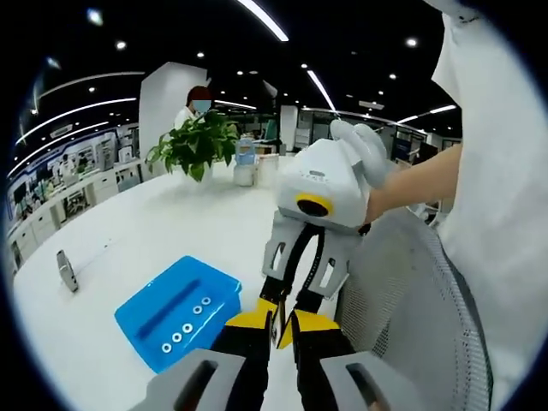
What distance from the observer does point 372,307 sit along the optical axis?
23.2cm

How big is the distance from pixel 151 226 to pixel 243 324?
512 millimetres

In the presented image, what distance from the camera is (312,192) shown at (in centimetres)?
10.8

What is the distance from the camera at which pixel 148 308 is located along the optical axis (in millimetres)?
187

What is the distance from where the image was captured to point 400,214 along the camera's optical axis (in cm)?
27.1

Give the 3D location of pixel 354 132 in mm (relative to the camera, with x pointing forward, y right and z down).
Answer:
(104, 47, -60)

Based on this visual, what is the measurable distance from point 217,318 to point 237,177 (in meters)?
0.634

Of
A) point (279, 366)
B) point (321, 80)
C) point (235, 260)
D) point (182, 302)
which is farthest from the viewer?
point (321, 80)

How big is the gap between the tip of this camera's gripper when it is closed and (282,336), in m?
0.049

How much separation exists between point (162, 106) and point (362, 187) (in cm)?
318.2

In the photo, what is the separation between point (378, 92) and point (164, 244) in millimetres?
4612

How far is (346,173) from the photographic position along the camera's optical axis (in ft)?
0.340

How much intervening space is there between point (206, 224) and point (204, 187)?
0.321m

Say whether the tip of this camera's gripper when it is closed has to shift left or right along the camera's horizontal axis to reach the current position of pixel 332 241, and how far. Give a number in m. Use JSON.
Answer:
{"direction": "right", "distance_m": 0.038}

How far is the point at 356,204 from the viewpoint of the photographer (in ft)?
0.370

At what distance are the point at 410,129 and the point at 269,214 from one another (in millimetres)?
5591

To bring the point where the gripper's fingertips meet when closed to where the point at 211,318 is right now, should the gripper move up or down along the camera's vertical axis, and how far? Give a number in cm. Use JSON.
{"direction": "down", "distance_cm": 5.8}

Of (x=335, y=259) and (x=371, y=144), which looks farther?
(x=335, y=259)

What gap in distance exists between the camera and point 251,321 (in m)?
0.087

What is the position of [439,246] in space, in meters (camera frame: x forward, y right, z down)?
(0.163, 0.195, 0.031)

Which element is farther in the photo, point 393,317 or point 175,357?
point 393,317

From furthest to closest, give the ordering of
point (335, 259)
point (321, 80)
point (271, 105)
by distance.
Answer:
point (321, 80), point (271, 105), point (335, 259)

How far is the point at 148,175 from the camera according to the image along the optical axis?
252.1 cm

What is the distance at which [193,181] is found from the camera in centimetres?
66.5

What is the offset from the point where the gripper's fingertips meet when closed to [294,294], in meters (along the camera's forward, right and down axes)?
(0.165, 0.012, 0.061)

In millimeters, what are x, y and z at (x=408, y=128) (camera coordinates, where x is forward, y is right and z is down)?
(3824, 3589, -2731)

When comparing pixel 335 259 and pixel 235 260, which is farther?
pixel 235 260
